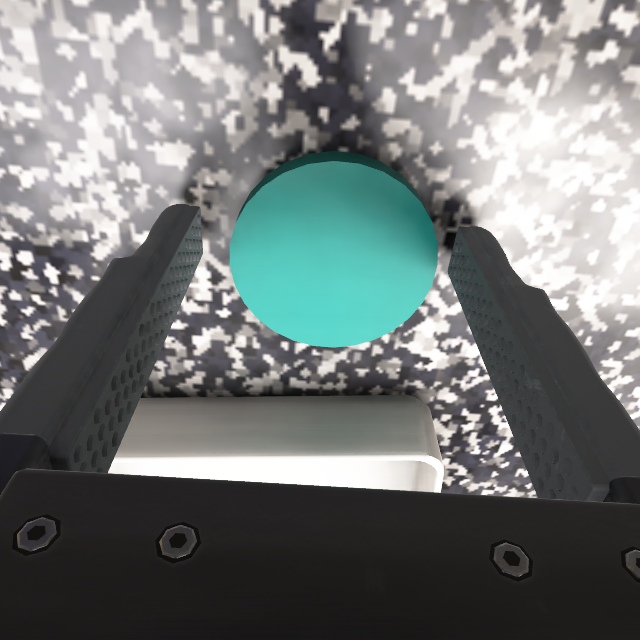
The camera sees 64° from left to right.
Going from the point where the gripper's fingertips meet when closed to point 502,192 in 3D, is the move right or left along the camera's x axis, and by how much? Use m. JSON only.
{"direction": "right", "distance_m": 0.056}

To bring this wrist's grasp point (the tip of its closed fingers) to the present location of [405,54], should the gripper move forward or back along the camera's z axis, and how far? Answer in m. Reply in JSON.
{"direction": "back", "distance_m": 0.024}

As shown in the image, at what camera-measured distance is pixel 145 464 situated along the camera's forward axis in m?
0.235

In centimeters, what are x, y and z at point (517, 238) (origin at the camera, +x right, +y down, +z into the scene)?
(6.7, -2.7, 17.3)

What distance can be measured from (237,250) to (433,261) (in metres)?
0.064

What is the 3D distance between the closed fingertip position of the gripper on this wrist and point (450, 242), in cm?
4.2

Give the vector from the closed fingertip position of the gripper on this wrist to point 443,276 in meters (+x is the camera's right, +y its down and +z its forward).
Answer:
(0.041, 0.011, 0.015)

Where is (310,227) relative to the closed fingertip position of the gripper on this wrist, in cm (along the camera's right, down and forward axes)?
(-0.6, -0.3, -0.5)

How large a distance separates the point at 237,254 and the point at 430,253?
0.062m

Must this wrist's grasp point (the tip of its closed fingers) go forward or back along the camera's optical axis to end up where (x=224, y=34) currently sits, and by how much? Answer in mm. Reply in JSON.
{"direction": "back", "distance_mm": 26}

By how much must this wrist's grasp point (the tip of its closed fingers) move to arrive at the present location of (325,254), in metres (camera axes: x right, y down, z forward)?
(-0.001, 0.005, 0.000)

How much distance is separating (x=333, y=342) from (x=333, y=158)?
6.6cm

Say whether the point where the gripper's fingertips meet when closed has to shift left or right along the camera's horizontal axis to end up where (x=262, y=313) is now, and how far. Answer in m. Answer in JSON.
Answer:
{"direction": "left", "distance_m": 0.023}

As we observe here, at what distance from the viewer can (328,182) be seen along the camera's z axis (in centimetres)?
15.3

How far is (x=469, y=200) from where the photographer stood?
166 mm

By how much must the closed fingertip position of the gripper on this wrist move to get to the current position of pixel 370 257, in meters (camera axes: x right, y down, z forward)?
(0.014, 0.006, 0.000)

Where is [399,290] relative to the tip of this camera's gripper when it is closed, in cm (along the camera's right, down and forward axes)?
(2.4, 1.6, 0.7)

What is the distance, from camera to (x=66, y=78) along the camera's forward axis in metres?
0.147

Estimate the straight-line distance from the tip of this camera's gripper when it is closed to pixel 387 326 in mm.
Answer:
39

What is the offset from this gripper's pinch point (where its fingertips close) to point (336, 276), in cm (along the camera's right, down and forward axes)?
(0.3, 1.2, 0.4)
